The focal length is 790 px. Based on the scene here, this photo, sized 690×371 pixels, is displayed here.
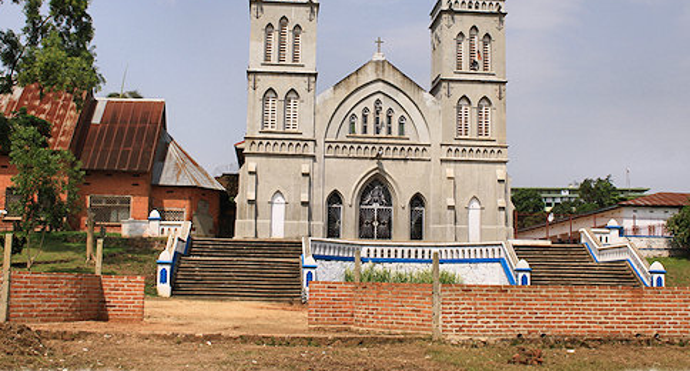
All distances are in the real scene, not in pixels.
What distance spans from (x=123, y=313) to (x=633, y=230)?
23.7 meters

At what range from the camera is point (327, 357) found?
1142 cm

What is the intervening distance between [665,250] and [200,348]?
23.6 m

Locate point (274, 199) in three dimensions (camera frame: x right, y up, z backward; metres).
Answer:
(-2.92, -0.56, -32.73)

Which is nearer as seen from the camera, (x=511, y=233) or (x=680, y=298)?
(x=680, y=298)

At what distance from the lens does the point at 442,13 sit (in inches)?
1367

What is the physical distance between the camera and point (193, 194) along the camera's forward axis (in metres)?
34.7

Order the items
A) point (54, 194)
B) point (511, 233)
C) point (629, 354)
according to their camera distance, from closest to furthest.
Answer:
1. point (629, 354)
2. point (54, 194)
3. point (511, 233)

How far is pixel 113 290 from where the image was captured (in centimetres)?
1422

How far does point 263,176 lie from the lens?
3281 cm

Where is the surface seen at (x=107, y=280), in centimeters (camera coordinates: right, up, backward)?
(-424, -169, -1422)

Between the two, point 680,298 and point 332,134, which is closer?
point 680,298

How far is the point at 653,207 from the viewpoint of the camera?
31914mm

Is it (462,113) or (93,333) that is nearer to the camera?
(93,333)

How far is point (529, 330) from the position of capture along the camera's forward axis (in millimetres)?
12793

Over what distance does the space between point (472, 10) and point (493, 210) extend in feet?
29.6

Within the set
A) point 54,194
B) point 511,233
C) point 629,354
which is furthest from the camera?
point 511,233

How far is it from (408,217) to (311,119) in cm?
586

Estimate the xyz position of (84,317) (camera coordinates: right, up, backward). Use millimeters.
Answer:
(-4443, -2250, -13616)

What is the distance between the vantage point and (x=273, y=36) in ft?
112

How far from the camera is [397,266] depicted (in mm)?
26269

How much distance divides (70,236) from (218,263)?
27.1ft

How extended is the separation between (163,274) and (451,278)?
7972 mm
